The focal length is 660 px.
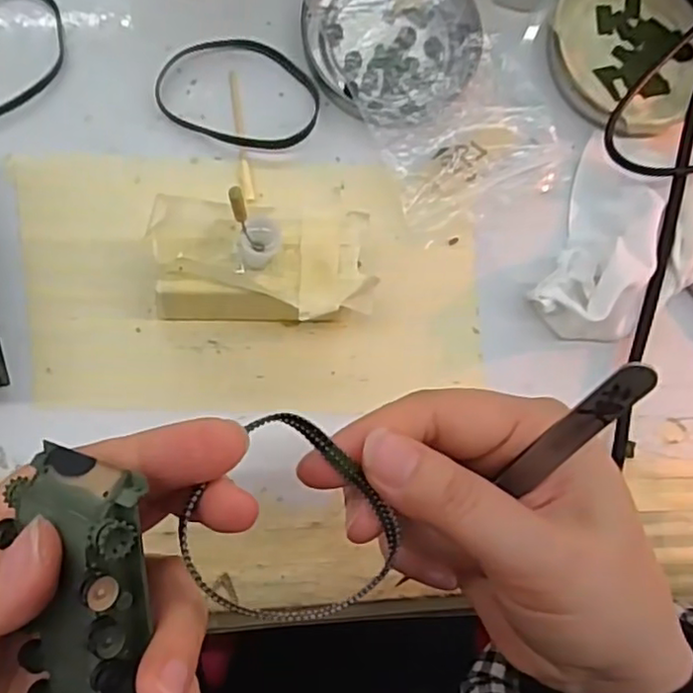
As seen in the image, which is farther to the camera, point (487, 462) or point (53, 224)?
point (53, 224)

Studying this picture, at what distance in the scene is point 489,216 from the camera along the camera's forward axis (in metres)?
0.32

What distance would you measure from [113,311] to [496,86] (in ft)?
0.64

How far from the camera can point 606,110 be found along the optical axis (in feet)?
1.12

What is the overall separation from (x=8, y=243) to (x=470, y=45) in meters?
0.22

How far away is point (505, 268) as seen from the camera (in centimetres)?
32.1

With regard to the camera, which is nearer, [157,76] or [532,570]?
[532,570]

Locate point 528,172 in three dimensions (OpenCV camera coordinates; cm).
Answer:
(7.8, -7.2, 32.9)

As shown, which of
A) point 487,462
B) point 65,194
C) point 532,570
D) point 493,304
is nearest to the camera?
point 532,570

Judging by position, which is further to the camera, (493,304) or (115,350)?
(493,304)

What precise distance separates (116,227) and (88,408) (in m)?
0.08

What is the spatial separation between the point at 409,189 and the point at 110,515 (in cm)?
22.0

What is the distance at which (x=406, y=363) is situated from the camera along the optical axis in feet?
0.98

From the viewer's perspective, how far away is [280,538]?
10.40 inches

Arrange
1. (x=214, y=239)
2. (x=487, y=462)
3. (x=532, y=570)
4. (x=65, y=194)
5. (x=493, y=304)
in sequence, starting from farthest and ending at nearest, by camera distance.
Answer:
(x=493, y=304), (x=65, y=194), (x=214, y=239), (x=487, y=462), (x=532, y=570)

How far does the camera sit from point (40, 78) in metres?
0.30

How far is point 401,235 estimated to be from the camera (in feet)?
1.02

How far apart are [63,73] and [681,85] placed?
284 mm

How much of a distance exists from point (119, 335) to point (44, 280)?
0.04m

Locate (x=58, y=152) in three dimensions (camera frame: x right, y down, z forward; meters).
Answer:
(-0.124, -0.079, 0.292)

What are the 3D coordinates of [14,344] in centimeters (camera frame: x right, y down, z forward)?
(-13.9, 0.0, 26.5)

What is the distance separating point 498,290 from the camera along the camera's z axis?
31.8 cm

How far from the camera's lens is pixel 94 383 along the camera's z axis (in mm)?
268
